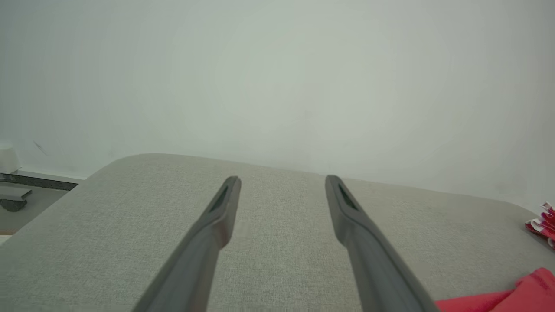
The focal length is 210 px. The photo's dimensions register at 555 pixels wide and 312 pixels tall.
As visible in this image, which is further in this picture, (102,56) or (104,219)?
(102,56)

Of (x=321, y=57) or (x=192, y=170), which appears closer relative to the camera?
(x=192, y=170)

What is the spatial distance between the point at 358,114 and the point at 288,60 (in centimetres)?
28.0

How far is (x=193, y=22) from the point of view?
0.558 m

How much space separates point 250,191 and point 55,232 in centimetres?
26.1

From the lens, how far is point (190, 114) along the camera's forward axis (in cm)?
66.6

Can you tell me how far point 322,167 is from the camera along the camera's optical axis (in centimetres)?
77.2

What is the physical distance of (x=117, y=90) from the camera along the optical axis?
624 millimetres

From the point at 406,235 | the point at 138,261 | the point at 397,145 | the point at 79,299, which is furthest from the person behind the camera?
the point at 397,145

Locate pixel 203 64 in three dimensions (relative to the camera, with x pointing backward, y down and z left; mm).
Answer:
(-604, -291, 218)

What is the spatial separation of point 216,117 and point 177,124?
129 mm

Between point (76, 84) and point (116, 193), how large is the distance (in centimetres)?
54.5

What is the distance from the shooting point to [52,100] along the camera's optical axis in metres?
0.628

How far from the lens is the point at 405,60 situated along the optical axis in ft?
2.042

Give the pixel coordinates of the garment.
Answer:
(520,296)

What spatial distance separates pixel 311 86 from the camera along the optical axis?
2.115ft

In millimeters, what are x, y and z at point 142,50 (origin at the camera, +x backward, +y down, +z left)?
(-581, -323, 386)

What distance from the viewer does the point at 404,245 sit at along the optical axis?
0.304 meters
